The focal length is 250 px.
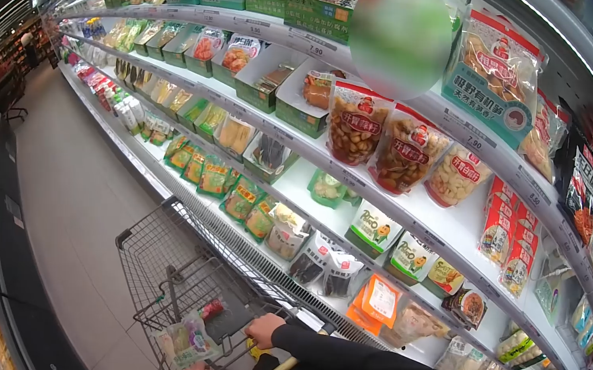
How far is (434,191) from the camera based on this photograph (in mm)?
536

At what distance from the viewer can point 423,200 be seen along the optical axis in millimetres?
543

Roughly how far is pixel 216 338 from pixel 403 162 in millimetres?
757

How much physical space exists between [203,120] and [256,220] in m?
0.517

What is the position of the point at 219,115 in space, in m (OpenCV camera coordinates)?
(-0.331, -0.309, 1.009)

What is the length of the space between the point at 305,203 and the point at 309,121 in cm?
35.6

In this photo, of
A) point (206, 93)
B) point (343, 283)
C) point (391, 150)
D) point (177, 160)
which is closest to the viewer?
point (391, 150)

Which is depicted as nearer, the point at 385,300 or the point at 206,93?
the point at 206,93

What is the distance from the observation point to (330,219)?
32.74 inches

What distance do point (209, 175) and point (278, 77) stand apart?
714 mm

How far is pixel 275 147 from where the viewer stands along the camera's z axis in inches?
33.71

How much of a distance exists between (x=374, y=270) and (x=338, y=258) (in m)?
0.196

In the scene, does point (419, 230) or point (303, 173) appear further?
point (303, 173)

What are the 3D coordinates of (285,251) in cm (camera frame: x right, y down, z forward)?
(-4.5, 28.7, 102.9)

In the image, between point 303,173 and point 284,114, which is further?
point 303,173

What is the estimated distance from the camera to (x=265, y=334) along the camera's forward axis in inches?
20.41

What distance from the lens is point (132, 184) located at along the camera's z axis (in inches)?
69.36

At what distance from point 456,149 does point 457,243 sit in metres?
0.219

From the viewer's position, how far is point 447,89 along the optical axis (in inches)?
11.87

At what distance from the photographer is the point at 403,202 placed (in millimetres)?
533

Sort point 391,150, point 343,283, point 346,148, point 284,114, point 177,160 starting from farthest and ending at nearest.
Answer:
point 177,160
point 343,283
point 284,114
point 346,148
point 391,150

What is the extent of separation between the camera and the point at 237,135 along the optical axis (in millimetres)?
879

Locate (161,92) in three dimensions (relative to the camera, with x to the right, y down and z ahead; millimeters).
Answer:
(-693, -503, 1083)
